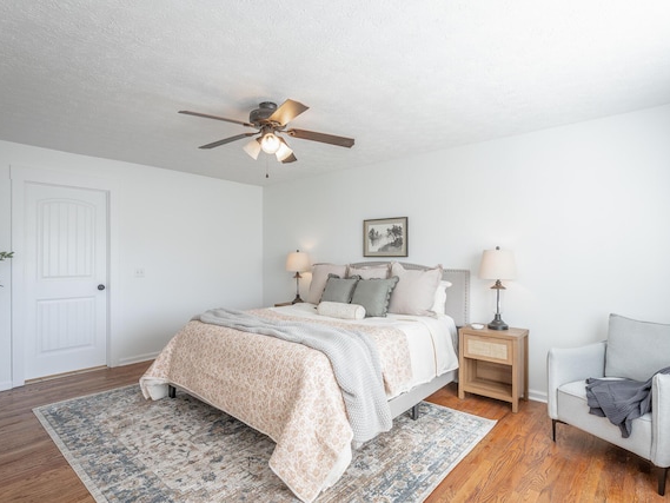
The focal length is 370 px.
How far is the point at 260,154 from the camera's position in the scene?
13.6 ft

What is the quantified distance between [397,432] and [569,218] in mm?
2315

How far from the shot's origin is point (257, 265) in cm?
595

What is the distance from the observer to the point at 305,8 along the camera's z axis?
67.4 inches

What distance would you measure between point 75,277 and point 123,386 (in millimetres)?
1427

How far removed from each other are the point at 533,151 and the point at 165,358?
3814mm

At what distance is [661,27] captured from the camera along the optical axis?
1.86 meters

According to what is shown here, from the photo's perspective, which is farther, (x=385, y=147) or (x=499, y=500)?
(x=385, y=147)

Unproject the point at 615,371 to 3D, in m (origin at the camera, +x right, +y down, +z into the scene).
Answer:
(2.02, 0.87, 2.67)

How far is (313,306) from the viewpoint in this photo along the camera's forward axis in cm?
417

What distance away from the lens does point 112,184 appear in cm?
434

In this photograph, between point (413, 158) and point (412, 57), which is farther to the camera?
point (413, 158)

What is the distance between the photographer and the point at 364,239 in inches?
181

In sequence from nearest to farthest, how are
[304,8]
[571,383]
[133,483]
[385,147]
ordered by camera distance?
[304,8] → [133,483] → [571,383] → [385,147]

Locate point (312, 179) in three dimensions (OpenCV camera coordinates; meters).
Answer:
(-0.32, -1.02, 5.23)

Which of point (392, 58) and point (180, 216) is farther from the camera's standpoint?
point (180, 216)

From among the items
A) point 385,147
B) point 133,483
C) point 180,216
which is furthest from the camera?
point 180,216

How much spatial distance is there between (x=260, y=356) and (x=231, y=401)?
45cm

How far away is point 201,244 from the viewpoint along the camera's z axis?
5232mm

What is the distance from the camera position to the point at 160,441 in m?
2.60

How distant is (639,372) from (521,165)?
6.27 ft

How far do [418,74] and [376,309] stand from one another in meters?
2.01

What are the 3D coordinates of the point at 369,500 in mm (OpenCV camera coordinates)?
(183, 1340, 1989)
